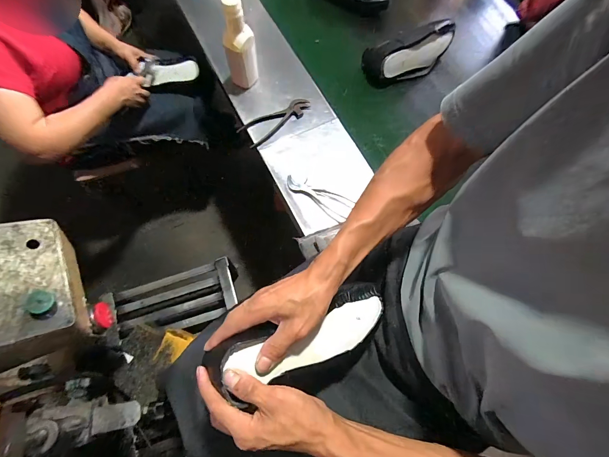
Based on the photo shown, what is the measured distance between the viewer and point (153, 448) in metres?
0.987

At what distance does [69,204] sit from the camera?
1.133 meters

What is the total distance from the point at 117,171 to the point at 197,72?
1.462 feet

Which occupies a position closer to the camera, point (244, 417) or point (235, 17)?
point (244, 417)

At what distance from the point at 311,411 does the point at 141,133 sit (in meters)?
0.994

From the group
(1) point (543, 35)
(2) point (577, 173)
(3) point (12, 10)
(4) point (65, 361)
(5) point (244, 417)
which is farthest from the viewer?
(3) point (12, 10)

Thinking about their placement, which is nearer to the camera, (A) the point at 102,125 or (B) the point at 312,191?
(B) the point at 312,191

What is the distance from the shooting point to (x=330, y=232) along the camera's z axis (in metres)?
0.645

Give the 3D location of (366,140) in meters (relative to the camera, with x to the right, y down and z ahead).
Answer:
(0.169, -0.240, 0.851)

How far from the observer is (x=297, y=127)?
2.569 ft

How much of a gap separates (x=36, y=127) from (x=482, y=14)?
1327mm

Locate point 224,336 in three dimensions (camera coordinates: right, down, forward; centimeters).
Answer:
(-9.6, 12.9, 35.1)

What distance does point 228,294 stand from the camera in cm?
109.1

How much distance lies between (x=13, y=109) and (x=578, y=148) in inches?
38.77

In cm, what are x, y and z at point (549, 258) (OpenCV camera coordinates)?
(18.9, 2.4, 24.1)

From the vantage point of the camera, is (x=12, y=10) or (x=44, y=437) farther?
(x=12, y=10)

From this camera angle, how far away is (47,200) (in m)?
1.082

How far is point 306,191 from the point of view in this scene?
0.714 meters

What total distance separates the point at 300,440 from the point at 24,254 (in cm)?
60.8

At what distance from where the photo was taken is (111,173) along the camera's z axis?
1.054m

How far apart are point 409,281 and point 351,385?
0.185 metres

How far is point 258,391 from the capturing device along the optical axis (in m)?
0.311

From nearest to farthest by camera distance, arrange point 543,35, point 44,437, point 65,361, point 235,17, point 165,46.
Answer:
point 543,35
point 44,437
point 235,17
point 65,361
point 165,46
